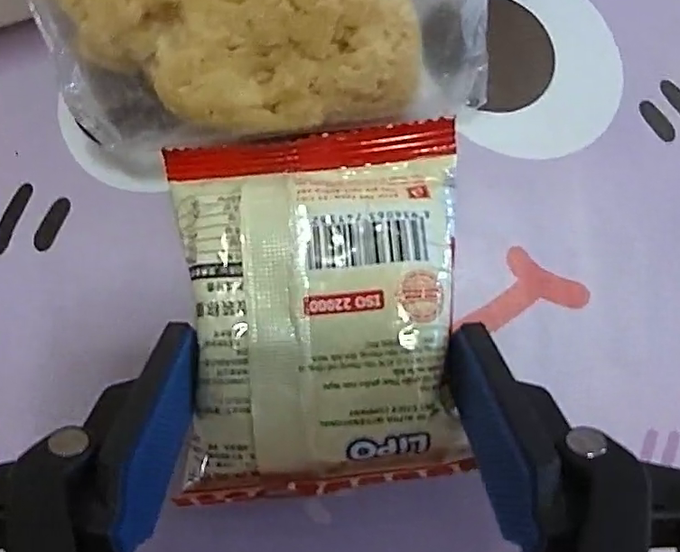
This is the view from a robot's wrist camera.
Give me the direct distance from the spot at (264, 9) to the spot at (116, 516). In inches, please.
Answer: roughly 3.8 in
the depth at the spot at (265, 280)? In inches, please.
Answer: roughly 4.5 in
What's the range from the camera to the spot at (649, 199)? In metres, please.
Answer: roughly 0.132 m
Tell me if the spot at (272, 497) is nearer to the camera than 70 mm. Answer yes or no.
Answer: no
